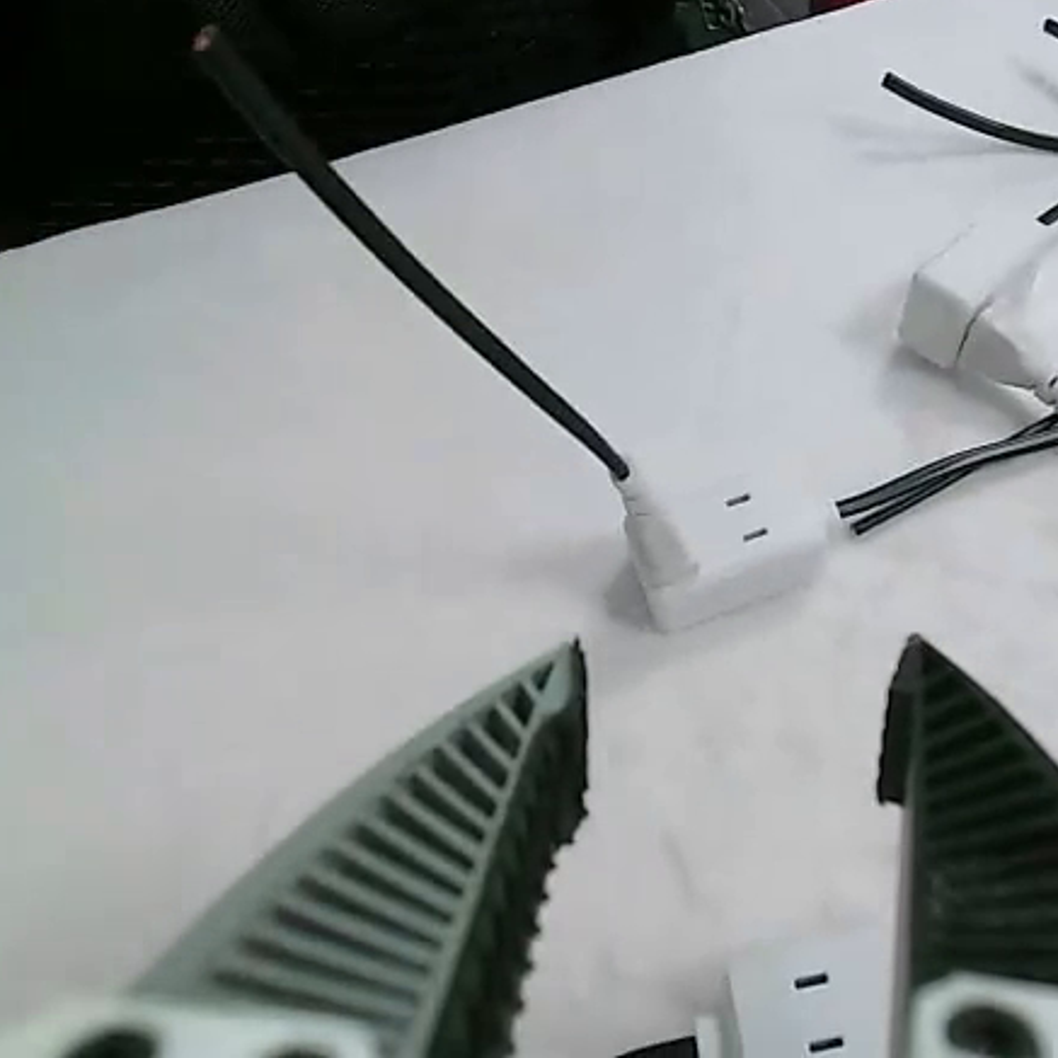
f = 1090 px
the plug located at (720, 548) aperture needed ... 0.037 m.
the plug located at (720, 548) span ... 0.053 m.
